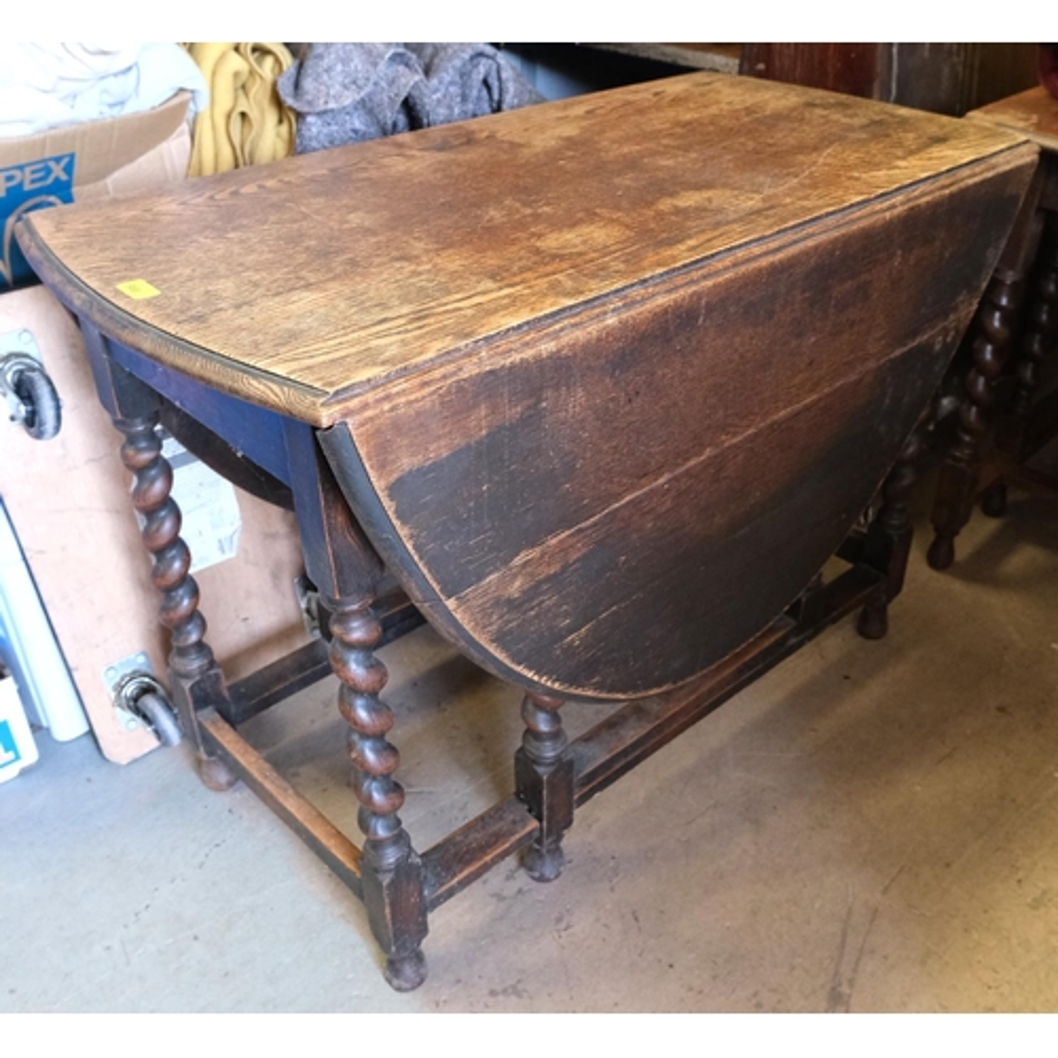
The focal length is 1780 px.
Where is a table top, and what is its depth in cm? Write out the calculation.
Location: (468, 227)
Endpoints: (79, 312), (1010, 134)
Span in the image = sqrt((1010 - 79)^2 + (312 - 134)^2) = 948 px
Actual span ≈ 107.5 cm
Distance from the camera = focal length * actual span / span in the image = 1780 * 107.5 / 948 = 201.8 cm
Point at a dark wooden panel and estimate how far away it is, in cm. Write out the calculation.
Location: (676, 449)
Endpoints: (422, 595), (1018, 195)
Span in the image = sqrt((1018 - 422)^2 + (595 - 195)^2) = 718 px
Actual span ≈ 81.1 cm
Distance from the camera = focal length * actual span / span in the image = 1780 * 81.1 / 718 = 201.1 cm
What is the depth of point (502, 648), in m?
1.960
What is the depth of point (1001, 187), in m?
2.220
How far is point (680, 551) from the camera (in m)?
2.107
